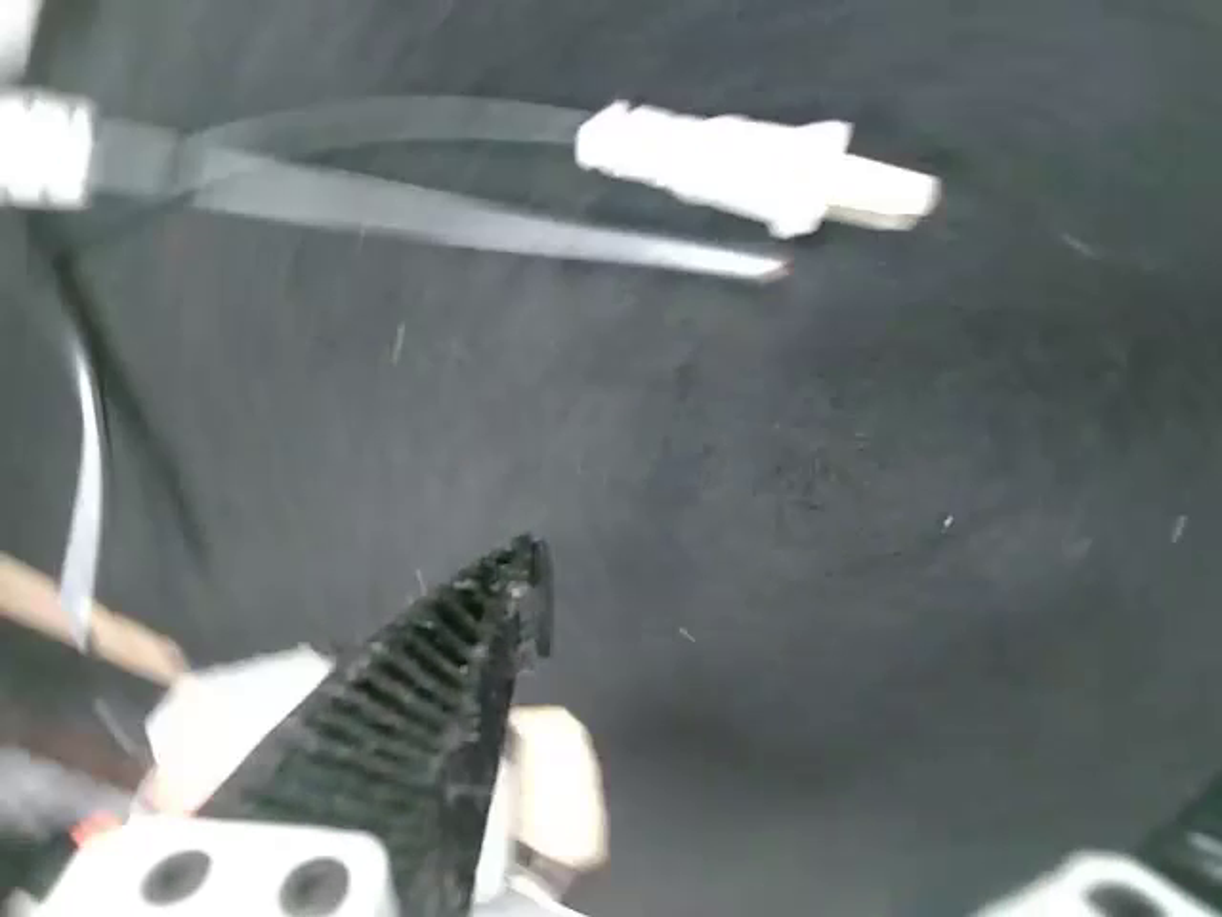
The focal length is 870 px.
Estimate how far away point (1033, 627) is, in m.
0.199
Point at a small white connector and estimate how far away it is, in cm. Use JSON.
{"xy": [753, 163], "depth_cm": 15.0}
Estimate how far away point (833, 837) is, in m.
0.246
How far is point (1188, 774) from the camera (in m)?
0.220
